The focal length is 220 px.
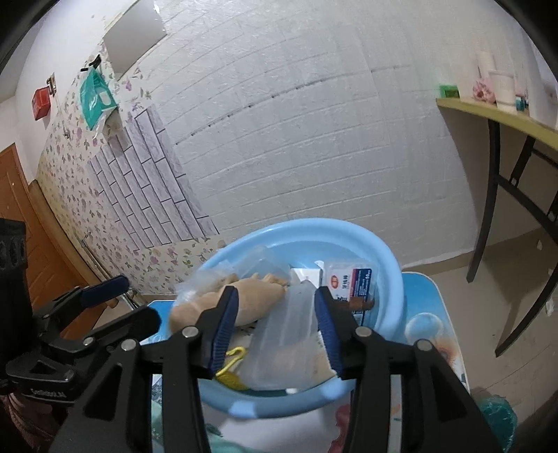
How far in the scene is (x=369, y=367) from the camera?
0.182ft

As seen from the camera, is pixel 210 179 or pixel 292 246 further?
pixel 210 179

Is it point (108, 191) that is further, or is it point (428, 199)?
point (108, 191)

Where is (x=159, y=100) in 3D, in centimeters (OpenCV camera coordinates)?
(-41.3, -47.5, 56.3)

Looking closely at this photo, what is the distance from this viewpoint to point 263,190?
28.31 inches

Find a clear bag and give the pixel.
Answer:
(283, 348)

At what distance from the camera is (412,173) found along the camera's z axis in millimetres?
574

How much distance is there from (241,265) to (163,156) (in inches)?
26.21

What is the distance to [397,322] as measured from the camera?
0.128 meters

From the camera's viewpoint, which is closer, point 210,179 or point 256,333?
point 256,333

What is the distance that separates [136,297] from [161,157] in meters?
1.231

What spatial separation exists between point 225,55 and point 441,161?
75.7cm

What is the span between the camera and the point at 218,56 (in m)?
0.462

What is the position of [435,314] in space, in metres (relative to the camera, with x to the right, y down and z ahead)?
(0.194, 0.097, 0.194)

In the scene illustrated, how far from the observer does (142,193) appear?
818 mm

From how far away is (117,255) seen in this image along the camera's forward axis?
3.844 feet

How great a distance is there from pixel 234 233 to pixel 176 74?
657 mm

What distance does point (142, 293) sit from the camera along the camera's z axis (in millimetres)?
1385
